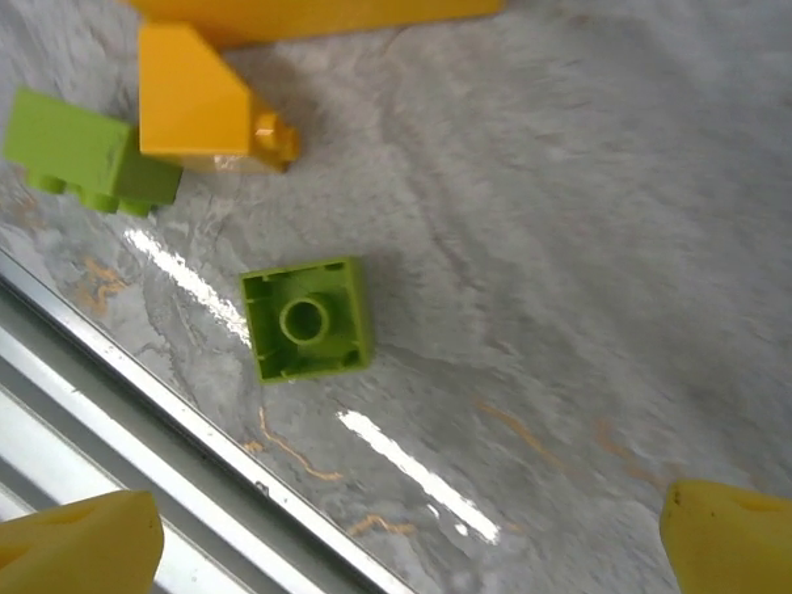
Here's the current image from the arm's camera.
Suppose a detector swapped the horizontal pixel positions of the green brick at column 79, row 151 and the orange stud brick at column 203, row 121, with x growing rightward. Would the x-value it gives the green brick at column 79, row 151 be too small or too large?
Options: too small | too large
Answer:
too large
In the camera image, with column numbers increasing leftward, does the orange stud brick at column 203, row 121 have a larger or smaller column number than the gripper?
Options: smaller | larger
Answer:
larger
